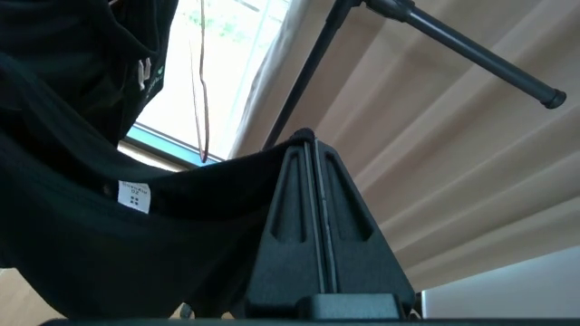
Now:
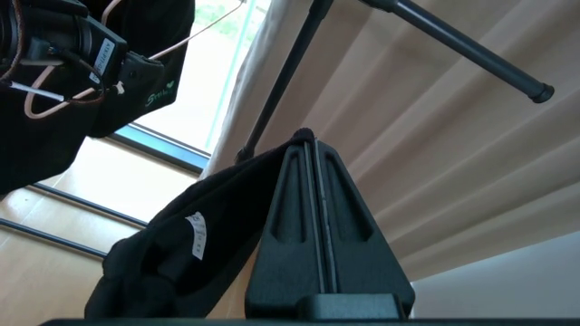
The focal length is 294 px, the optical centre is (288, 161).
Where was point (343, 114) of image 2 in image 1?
[355, 120]
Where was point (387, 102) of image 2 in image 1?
[399, 109]
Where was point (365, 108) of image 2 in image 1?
[377, 114]
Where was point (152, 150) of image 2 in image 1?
[167, 155]
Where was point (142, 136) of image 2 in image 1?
[158, 141]
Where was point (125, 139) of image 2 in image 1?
[141, 143]
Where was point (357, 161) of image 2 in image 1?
[369, 167]
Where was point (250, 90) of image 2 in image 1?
[265, 96]
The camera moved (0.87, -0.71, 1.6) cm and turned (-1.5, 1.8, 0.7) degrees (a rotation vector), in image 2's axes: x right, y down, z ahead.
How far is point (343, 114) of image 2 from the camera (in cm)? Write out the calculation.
Same point in image 1: (355, 120)
Lens distortion: small
Without the rotation = (355, 120) rotated by (1.5, -1.8, -0.7) degrees = (345, 112)
Shift in x = 345 − 343 = 2 px, too small to triangulate
Depth by eye ≈ 73.6 cm
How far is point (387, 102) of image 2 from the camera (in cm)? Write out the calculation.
Same point in image 1: (399, 109)
Lens distortion: small
Without the rotation = (399, 109) rotated by (1.5, -1.8, -0.7) degrees = (388, 100)
Shift in y = 100 − 102 = -2 px, too small to triangulate
Depth by eye ≈ 67.3 cm
